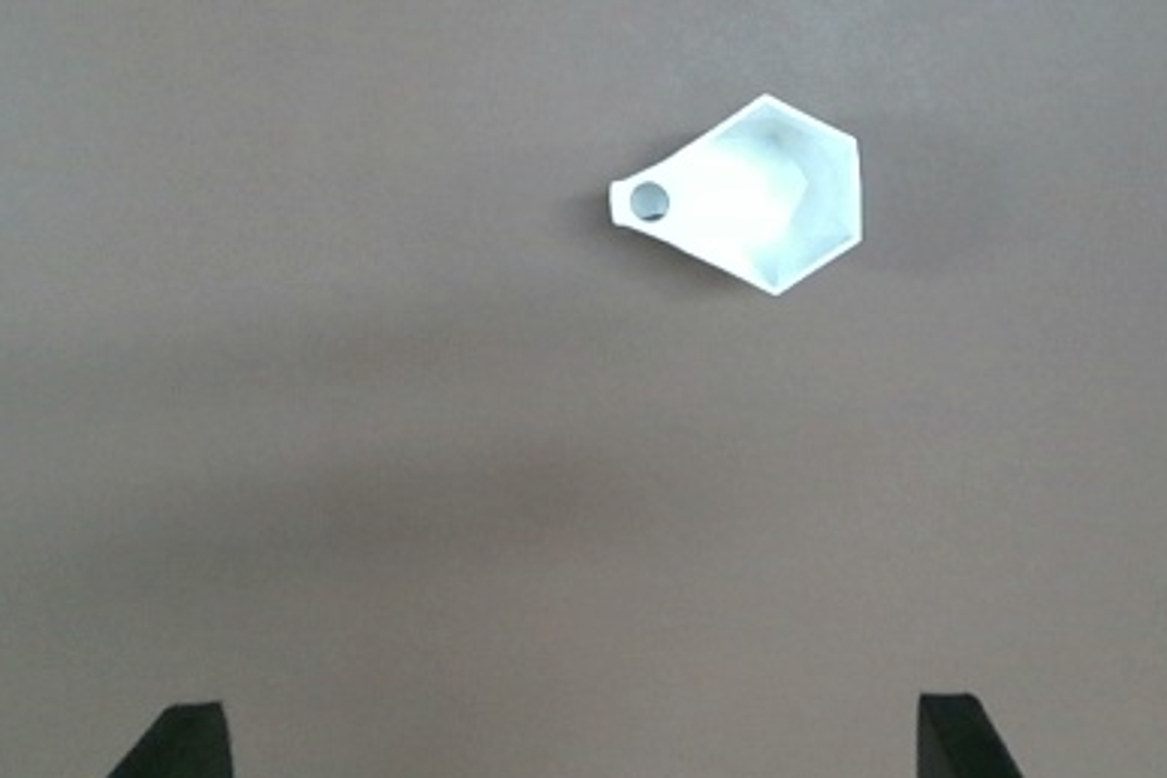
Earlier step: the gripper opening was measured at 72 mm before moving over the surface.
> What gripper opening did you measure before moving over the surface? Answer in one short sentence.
The gripper opening was measured at 72 mm.
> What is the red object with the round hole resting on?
The object with the round hole is white, not red, and it is resting on a plain grayish-brown surface.
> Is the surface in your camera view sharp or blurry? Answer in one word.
Blurry
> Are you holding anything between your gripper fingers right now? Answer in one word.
No
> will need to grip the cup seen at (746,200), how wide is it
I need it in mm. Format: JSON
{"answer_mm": 96}
